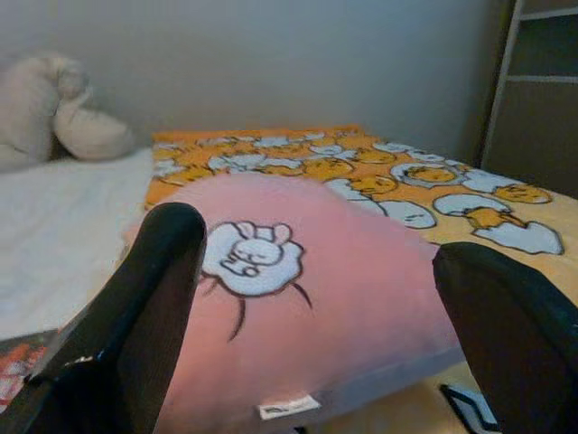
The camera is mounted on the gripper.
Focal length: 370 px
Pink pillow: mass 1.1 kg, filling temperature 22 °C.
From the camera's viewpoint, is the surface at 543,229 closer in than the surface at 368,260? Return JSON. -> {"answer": false}
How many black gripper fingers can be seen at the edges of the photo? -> There are two black gripper fingers.
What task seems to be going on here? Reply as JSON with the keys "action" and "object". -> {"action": "grasp", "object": "pink pillow"}
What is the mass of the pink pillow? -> The pink pillow has a mass of 1.1 kg.
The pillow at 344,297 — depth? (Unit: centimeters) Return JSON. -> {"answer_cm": 22.3}
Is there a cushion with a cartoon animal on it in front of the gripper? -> Yes, there is.
